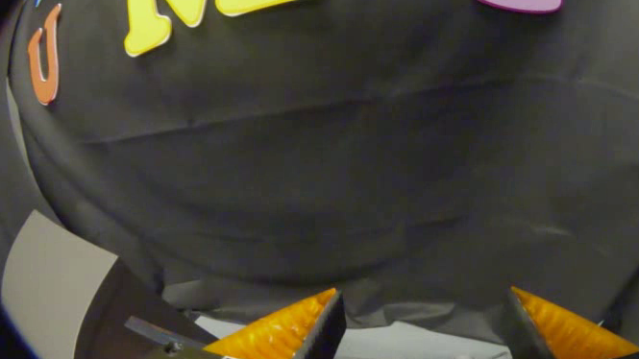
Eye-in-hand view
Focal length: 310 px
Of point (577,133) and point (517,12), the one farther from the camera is point (577,133).
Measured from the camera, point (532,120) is 372 millimeters away.
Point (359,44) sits 370 millimeters from the camera.
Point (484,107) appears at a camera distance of 389 millimeters.
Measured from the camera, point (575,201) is 383 millimeters away.
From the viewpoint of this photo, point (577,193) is 376 millimeters away.
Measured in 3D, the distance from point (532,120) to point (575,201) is 184 millimeters.
